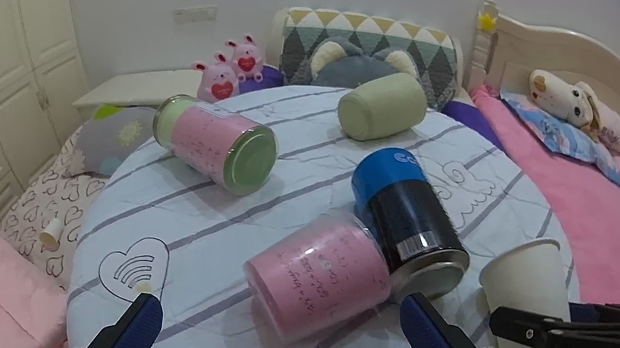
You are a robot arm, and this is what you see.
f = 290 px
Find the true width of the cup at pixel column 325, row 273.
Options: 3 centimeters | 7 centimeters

7 centimeters

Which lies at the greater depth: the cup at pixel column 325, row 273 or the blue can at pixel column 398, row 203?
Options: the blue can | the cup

the blue can

